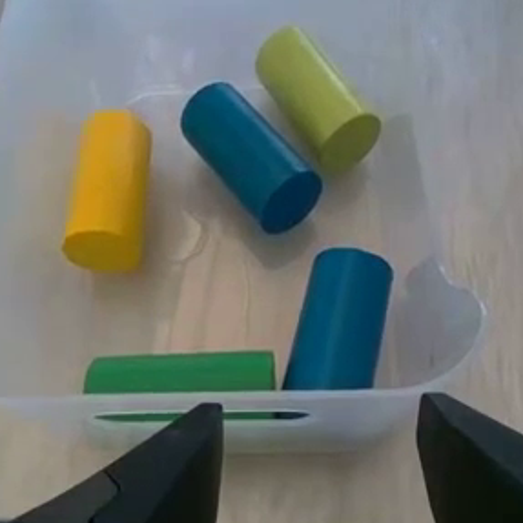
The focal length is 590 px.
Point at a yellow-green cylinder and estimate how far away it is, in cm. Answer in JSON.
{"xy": [336, 123], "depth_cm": 22.5}
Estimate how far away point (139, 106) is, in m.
0.28
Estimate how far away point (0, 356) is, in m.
0.20
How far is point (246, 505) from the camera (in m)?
0.20
